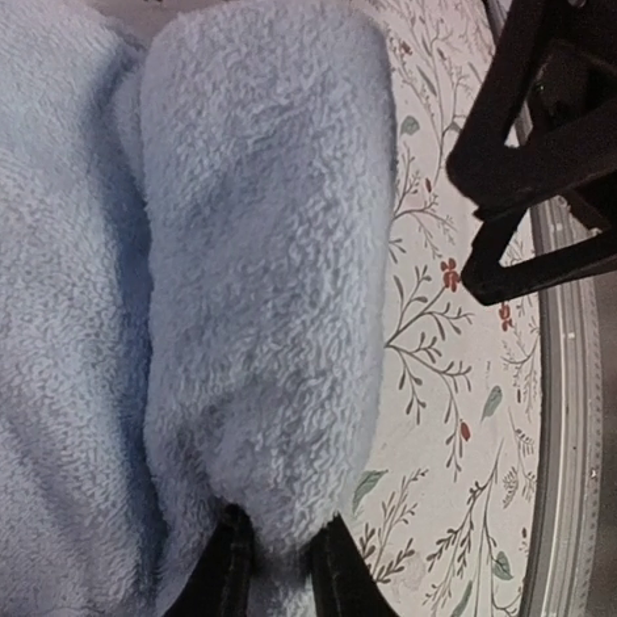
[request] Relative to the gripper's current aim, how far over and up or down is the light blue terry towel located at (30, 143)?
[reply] left by 0.061 m, then up by 0.080 m
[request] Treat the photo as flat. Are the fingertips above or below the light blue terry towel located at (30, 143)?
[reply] below
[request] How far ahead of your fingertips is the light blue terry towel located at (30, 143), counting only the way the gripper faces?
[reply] approx. 0.037 m
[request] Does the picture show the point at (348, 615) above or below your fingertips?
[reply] below
